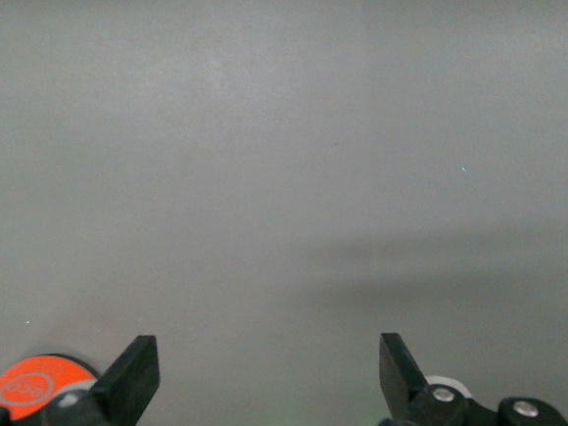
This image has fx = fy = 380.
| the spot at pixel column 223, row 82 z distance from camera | 53.9 cm |
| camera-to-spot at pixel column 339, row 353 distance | 60.7 cm |
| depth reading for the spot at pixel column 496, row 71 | 52.1 cm |
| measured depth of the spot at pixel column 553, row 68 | 51.7 cm |
